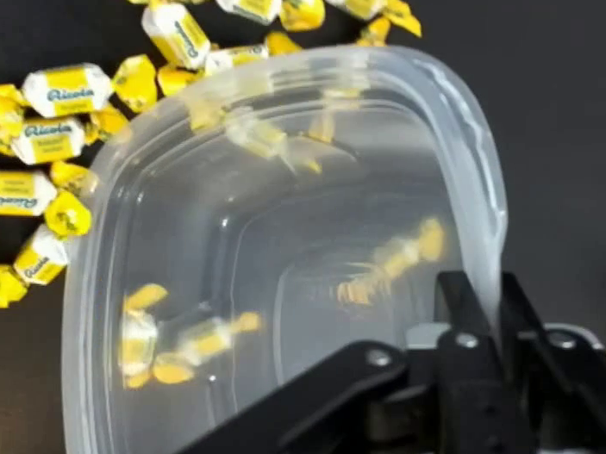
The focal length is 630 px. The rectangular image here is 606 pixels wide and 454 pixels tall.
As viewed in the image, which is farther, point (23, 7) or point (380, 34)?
point (380, 34)

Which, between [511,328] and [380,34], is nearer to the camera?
[511,328]

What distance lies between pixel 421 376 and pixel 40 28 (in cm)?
18.0

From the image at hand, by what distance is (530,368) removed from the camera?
0.124 m

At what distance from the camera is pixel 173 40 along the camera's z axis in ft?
0.792

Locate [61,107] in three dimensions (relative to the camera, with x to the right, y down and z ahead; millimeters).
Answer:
(-84, -42, 236)

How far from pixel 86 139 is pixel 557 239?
29.0cm

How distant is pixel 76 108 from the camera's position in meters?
0.238

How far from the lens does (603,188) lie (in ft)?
1.296

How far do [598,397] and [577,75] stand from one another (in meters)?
0.289

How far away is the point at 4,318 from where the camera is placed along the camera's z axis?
268 mm

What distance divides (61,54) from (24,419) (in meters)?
0.163

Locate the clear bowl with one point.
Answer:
(244,209)

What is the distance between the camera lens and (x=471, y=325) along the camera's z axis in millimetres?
131

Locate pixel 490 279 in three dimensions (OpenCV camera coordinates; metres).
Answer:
(0.047, 0.013, 0.153)

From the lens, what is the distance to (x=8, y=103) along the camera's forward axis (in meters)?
0.232

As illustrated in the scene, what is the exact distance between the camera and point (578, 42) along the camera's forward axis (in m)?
0.331

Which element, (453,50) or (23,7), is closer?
(23,7)
